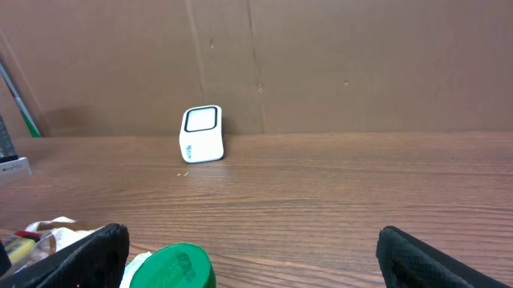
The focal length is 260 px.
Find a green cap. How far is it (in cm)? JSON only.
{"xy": [177, 267], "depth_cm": 21.6}
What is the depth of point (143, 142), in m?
0.706
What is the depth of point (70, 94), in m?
0.803
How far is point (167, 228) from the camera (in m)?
0.382
